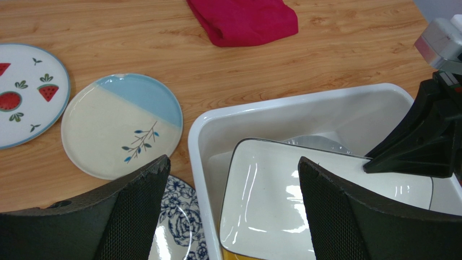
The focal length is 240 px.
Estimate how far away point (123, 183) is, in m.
0.097
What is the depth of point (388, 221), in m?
0.062
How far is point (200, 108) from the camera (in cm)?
47.6
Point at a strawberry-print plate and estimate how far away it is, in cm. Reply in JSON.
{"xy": [27, 92], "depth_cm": 42.0}
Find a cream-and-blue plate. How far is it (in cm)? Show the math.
Position in the image: (119, 124)
Opposite edges: (64, 147), (176, 99)
Span in pixels = √((176 − 64)² + (147 − 99)²) = 122 px
Physical span ≈ 20.8 cm
Distance from the camera = focal length × physical span ÷ span in pixels = 240 × 20.8 ÷ 122 = 40.9 cm
